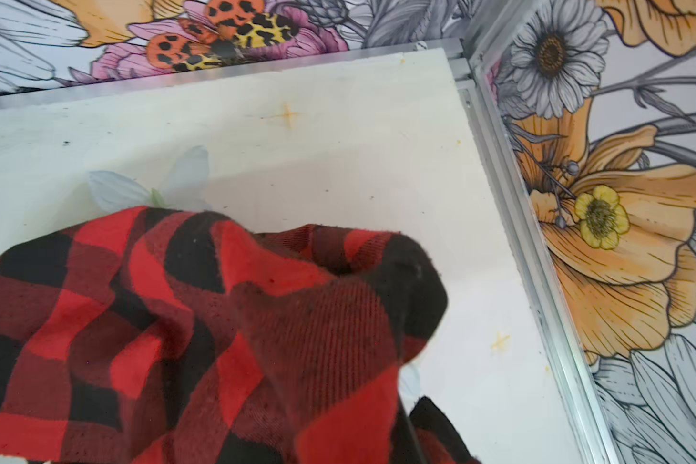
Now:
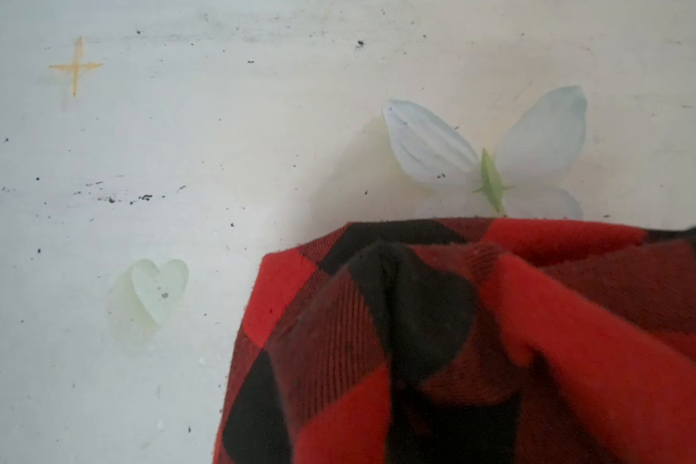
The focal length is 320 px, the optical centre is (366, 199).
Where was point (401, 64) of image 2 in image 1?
[95, 150]
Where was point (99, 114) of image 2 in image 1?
out of view
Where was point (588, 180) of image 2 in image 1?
[212, 191]
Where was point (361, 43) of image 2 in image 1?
[66, 142]
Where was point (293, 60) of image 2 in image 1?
[18, 160]
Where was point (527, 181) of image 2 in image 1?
[179, 199]
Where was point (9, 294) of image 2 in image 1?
out of view
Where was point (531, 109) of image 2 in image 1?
[178, 161]
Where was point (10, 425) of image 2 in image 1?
out of view
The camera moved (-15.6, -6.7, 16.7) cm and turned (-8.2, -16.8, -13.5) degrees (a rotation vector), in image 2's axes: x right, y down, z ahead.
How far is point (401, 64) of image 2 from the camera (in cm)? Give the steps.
Same point in image 1: (95, 150)
Lens distortion: small, but non-square pixels can throw off triangulation
Depth by eye: about 17.7 cm
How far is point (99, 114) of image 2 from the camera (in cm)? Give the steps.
Same point in image 1: out of view, so can't triangulate
Depth by eye: about 19.0 cm
